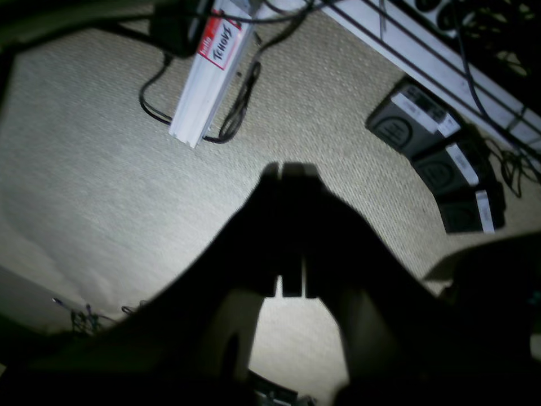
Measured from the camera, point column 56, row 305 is 146 cm away.
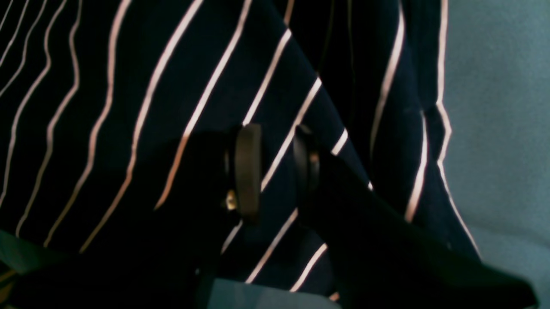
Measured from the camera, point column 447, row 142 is 14 cm away.
